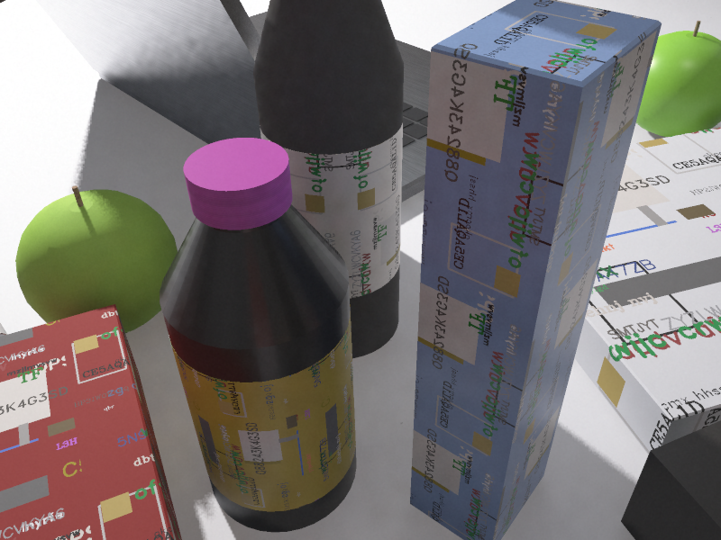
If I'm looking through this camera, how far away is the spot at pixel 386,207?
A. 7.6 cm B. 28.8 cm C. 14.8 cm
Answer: B
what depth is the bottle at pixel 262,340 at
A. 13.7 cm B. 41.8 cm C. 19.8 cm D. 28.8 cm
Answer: C
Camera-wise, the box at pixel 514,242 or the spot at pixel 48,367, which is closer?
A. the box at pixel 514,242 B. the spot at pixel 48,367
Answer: A
